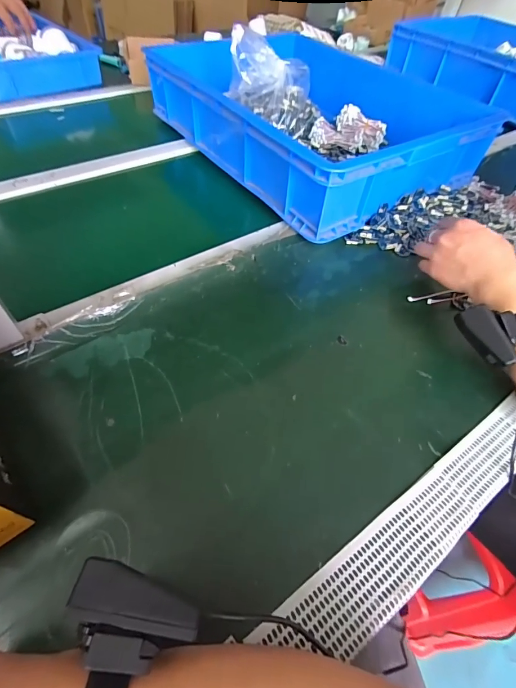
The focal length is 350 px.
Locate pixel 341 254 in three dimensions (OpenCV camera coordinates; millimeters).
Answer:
(128, -138, 541)

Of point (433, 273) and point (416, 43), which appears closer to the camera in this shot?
point (433, 273)

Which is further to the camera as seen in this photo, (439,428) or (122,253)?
(122,253)

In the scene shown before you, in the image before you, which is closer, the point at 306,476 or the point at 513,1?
the point at 306,476

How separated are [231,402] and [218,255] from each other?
23.0cm

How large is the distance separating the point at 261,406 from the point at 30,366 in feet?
0.822

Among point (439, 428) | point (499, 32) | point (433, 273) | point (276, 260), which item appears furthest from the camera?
point (499, 32)

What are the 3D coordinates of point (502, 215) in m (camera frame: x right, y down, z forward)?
(0.429, -0.226, 0.617)

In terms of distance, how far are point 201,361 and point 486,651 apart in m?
1.006

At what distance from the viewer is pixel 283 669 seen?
20.2 cm

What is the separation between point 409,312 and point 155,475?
387 millimetres

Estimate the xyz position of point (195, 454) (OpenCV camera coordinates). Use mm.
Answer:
(-59, 105, 332)

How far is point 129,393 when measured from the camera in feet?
1.202

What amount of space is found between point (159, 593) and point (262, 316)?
1.026 feet

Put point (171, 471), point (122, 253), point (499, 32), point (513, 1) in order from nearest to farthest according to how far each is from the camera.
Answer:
point (171, 471) < point (122, 253) < point (499, 32) < point (513, 1)

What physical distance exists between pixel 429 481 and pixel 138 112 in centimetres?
107.5

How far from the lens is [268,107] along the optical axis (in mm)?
693

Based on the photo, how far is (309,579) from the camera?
280 millimetres

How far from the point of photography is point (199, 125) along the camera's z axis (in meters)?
0.684

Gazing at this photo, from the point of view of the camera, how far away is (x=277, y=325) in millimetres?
445

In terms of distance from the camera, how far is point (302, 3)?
199.7 centimetres

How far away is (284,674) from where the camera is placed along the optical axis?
0.656 ft

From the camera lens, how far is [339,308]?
0.472 meters
